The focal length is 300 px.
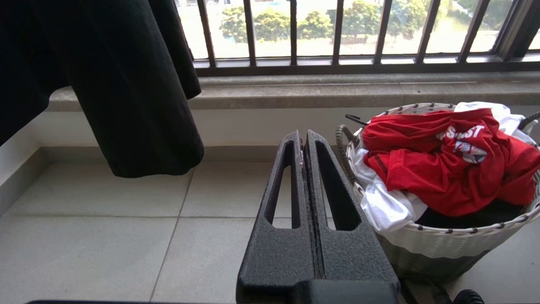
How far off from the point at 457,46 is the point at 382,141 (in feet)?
1.924

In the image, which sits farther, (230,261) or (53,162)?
(53,162)

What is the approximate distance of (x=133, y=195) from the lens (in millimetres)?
997

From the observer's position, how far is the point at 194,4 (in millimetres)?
850

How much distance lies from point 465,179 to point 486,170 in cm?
3.7

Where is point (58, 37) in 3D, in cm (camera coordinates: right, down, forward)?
(-17.3, -9.3, 24.4)

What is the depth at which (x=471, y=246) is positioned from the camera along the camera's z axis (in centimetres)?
50.0

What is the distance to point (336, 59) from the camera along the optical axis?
0.903 m

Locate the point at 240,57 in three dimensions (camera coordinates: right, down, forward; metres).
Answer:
(-0.095, -0.305, 0.962)

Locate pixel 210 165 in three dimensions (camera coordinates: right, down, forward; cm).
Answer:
(-21.7, 5.0, 107.7)

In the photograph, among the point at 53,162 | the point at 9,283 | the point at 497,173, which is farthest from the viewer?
the point at 53,162

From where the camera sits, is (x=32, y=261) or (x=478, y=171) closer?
(x=478, y=171)

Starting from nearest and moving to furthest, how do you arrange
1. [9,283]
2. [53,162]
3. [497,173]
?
[497,173] → [9,283] → [53,162]

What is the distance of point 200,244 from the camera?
0.857 m

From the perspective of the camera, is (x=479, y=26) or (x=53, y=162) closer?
(x=479, y=26)

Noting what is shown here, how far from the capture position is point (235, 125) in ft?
3.212

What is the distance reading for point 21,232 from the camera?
0.922 meters

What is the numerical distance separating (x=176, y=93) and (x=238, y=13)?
0.681m

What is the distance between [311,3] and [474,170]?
0.614m

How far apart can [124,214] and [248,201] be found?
390mm

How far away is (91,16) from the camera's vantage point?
23.1 centimetres

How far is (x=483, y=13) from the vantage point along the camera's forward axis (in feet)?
2.618

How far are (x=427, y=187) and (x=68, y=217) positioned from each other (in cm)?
102.6
